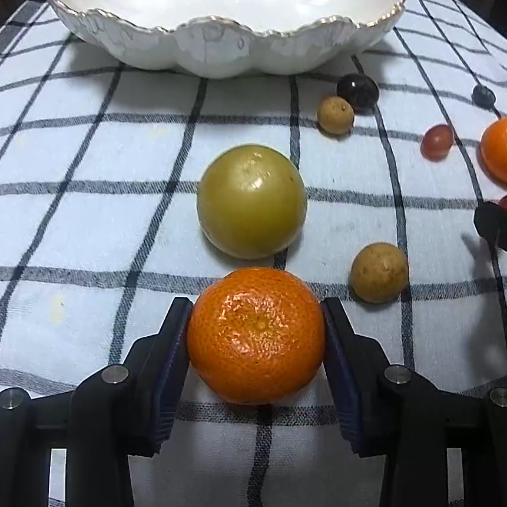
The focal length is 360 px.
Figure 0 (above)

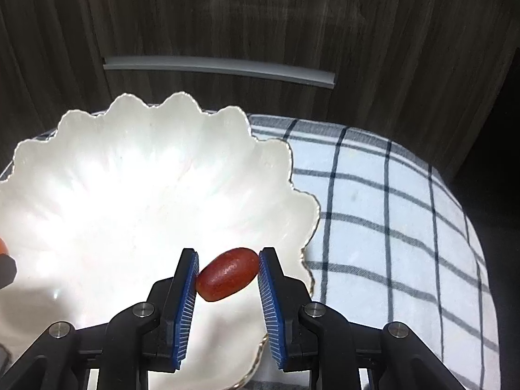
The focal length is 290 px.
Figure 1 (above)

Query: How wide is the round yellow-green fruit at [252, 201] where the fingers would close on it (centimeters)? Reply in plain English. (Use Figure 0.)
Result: About 4.5 cm across.
